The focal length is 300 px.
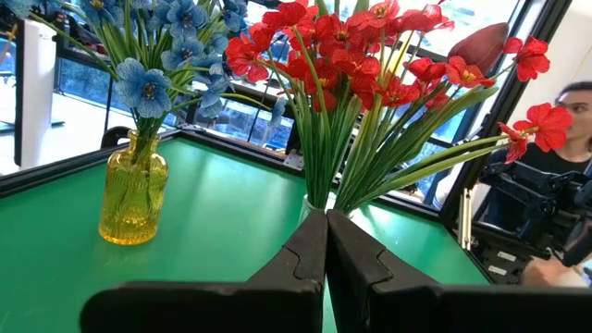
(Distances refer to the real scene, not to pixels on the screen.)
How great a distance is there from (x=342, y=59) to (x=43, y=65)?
293.0cm

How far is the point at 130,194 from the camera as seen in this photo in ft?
1.12

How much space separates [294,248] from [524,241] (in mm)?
985

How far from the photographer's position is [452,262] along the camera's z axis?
0.61 m

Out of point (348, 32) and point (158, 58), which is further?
point (158, 58)

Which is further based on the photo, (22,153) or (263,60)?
(22,153)

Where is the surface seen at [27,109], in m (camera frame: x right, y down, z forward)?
(-2.098, -0.472, 2.294)

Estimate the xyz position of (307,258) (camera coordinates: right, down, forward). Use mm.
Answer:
(2, 20, 68)

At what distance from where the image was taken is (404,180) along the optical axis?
23.3 centimetres

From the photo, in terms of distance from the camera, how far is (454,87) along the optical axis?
0.730ft

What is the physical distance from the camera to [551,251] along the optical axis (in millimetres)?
798

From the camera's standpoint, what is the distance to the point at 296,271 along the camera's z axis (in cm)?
6.2

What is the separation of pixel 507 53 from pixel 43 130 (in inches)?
125.94

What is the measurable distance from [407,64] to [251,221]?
1.216 feet

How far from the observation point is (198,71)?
0.867 ft

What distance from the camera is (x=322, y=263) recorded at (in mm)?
68

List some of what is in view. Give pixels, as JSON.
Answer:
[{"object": "person", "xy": [578, 121]}]

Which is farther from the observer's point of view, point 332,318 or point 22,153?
point 22,153
